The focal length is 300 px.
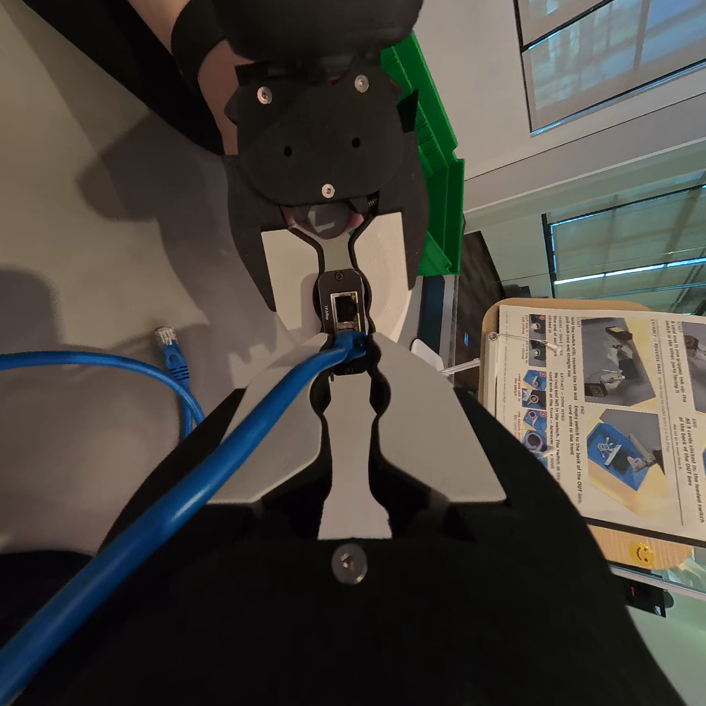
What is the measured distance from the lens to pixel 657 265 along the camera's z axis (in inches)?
169.21

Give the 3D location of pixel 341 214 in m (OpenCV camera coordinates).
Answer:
(-0.006, -0.074, 0.162)

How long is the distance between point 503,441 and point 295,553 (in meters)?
0.056

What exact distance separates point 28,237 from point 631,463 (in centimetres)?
60.2

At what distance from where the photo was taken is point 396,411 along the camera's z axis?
0.086 meters

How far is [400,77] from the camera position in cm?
38.4

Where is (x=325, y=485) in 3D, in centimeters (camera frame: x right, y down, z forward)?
(-0.7, 3.4, 7.7)

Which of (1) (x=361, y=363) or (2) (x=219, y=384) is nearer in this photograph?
(1) (x=361, y=363)

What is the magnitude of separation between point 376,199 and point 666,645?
16.384ft

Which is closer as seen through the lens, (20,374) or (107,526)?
(20,374)

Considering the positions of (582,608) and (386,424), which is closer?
(582,608)

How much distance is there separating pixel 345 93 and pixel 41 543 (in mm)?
271

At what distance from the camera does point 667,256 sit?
4.108 metres

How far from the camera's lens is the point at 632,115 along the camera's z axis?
8.224 ft

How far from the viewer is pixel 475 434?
0.079 meters

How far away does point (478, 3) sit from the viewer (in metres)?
2.008

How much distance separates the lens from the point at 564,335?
44.1 cm

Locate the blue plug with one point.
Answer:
(346, 342)
